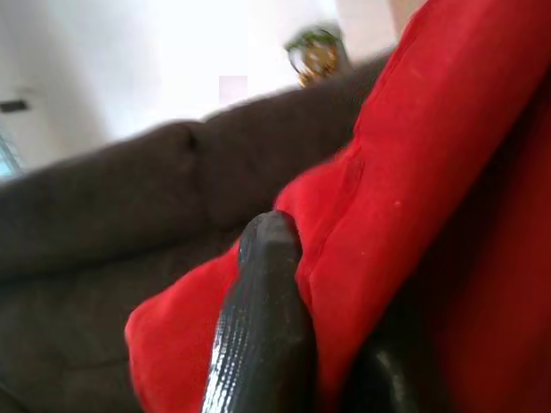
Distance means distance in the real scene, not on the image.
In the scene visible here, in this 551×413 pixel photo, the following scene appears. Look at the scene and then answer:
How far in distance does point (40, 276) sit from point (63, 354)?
16.7 cm

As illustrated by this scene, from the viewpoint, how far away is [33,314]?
74.4 cm

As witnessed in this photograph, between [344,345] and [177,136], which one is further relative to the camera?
[177,136]

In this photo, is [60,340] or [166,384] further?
[60,340]

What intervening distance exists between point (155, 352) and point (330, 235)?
0.065 m

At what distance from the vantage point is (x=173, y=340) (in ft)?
0.317

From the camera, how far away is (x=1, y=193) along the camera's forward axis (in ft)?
2.391

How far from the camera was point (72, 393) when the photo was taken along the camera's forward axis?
0.723 meters

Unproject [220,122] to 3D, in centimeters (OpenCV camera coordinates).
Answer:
(-8.7, -13.2, 56.4)

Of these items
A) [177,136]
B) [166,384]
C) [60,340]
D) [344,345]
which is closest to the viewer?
[344,345]

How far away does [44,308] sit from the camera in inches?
29.10

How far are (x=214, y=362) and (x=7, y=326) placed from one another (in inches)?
35.98

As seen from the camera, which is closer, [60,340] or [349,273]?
[349,273]

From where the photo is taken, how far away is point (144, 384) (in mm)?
95

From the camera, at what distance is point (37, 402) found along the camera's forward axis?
74.5 centimetres

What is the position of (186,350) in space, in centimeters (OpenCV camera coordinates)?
(-2.3, 3.8, 9.4)

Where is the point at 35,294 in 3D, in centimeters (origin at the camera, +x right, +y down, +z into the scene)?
(-49.8, 18.2, 74.9)

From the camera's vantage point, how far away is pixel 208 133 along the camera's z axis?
57.2cm

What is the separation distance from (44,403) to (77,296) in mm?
234

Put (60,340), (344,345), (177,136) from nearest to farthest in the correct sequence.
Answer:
1. (344,345)
2. (177,136)
3. (60,340)

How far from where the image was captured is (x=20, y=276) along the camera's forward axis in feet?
2.489

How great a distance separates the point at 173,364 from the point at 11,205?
79.9 cm

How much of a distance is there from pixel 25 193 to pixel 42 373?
366mm
